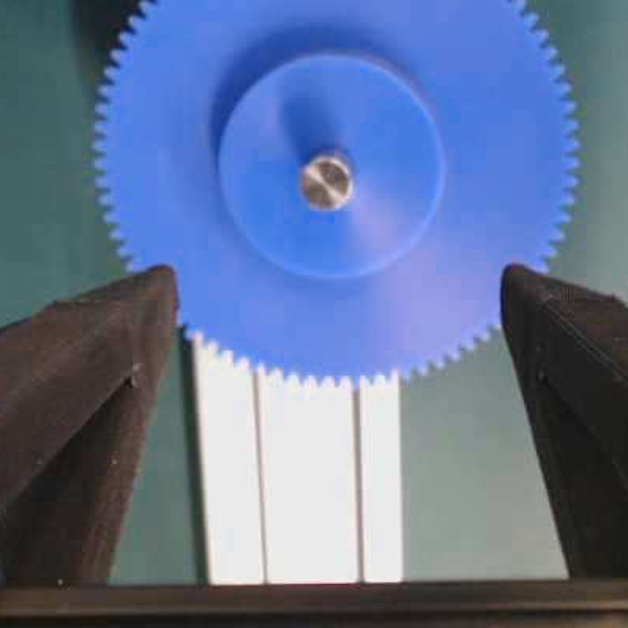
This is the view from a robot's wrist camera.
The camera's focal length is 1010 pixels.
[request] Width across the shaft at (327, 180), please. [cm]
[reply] Roughly 1.2 centimetres.
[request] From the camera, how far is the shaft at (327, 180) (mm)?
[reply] It's about 231 millimetres away.
